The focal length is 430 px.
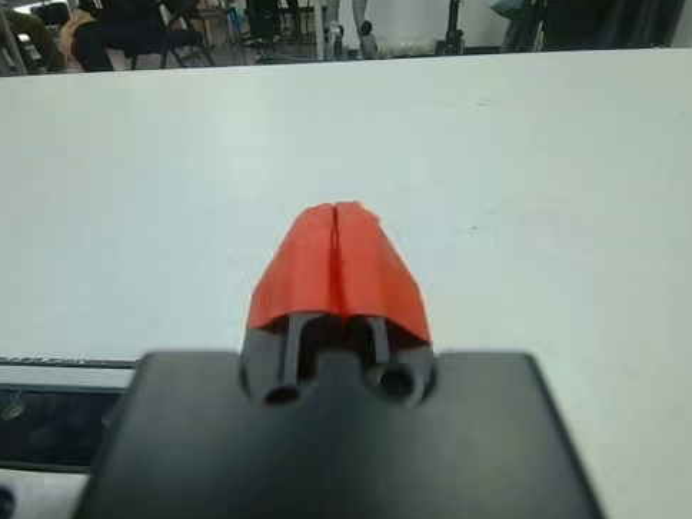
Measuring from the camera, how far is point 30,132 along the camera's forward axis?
1.411 ft

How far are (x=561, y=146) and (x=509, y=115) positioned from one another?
7.5 cm

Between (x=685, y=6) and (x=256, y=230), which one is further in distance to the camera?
(x=685, y=6)

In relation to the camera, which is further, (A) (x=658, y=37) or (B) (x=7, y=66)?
(B) (x=7, y=66)

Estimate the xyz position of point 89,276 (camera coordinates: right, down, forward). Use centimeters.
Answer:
(-14.0, 0.9, 22.8)

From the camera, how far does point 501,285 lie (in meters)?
0.205

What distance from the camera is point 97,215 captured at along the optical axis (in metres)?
0.282

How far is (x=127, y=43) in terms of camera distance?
2366mm

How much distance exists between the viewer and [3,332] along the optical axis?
0.645 ft

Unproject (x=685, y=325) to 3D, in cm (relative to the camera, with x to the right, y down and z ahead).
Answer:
(13.9, 2.7, 17.8)

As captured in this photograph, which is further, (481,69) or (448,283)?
(481,69)

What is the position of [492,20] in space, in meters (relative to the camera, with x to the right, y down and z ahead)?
(0.924, -1.508, 2.694)

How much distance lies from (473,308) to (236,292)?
113 millimetres

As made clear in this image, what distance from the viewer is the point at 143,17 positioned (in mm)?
2317

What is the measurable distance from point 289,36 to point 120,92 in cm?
326.1

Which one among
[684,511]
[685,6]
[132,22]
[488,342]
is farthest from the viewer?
[132,22]

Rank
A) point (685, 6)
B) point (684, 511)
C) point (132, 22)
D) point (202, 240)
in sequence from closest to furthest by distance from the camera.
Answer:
point (684, 511)
point (202, 240)
point (685, 6)
point (132, 22)

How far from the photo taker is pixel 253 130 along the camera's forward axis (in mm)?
393

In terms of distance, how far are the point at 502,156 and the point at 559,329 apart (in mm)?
176

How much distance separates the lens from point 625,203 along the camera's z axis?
25.7 cm

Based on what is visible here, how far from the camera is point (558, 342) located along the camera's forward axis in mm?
175

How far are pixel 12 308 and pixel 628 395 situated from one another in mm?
277

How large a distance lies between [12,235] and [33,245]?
0.089 feet
